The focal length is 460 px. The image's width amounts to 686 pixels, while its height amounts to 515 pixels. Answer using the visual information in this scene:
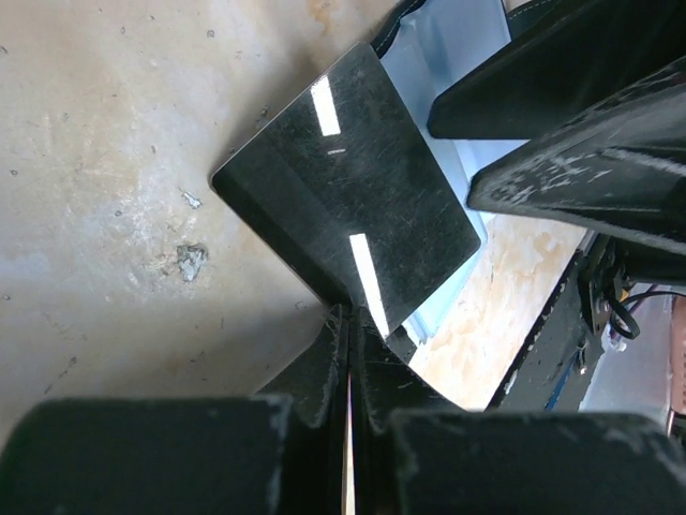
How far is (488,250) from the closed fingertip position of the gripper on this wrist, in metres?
0.113

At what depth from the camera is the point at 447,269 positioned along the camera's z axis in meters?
0.162

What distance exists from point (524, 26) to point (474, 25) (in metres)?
0.046

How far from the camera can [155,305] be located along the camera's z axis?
10.7 centimetres

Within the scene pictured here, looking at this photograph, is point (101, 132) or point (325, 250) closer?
point (101, 132)

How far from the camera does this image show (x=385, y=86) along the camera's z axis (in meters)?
0.135

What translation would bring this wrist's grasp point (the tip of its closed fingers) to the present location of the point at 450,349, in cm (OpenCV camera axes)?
(4.8, 2.3, 6.4)

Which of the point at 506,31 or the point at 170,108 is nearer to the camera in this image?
the point at 170,108

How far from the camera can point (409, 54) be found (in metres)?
0.155

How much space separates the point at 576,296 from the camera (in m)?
0.345

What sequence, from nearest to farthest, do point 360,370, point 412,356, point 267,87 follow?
1. point 360,370
2. point 267,87
3. point 412,356

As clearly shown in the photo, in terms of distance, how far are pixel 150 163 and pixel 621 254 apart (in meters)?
0.400

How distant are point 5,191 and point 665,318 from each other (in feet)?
2.660

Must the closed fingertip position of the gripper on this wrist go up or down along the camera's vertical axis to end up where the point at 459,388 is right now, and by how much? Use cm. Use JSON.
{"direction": "down", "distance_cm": 4.5}

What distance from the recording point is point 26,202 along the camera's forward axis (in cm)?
8.6

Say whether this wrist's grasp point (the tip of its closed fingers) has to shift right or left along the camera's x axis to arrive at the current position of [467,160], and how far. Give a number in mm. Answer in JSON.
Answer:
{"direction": "right", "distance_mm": 45}

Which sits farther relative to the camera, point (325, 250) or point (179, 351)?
point (325, 250)

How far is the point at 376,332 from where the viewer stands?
0.400 ft

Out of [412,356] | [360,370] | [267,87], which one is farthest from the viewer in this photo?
[412,356]

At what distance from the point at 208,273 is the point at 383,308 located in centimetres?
6.1

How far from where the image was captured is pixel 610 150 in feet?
0.386

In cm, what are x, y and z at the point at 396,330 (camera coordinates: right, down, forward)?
(1.9, 2.6, 16.2)

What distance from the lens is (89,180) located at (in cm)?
9.4

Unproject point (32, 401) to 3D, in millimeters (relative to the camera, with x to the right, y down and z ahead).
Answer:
(-61, 28, 90)

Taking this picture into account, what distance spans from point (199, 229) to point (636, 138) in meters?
0.113

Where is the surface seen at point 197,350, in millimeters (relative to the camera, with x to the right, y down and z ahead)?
(-36, 23, 116)
